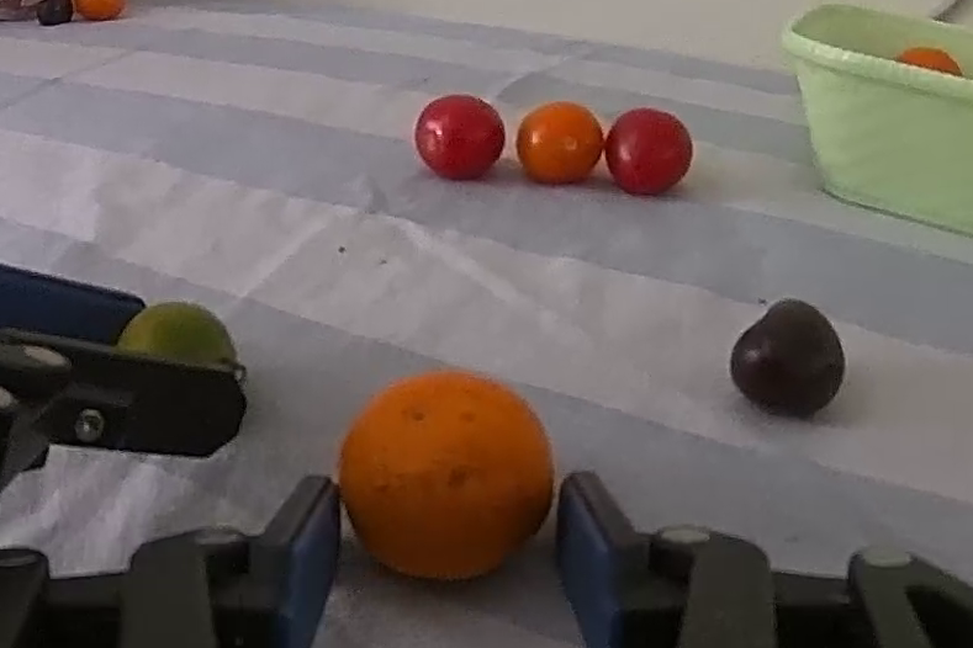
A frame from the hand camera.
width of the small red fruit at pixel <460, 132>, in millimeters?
30 mm

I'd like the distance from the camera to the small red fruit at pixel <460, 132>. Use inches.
11.7 in

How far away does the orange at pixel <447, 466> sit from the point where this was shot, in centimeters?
13.0 cm

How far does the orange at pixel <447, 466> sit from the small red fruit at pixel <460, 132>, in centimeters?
18.3 cm

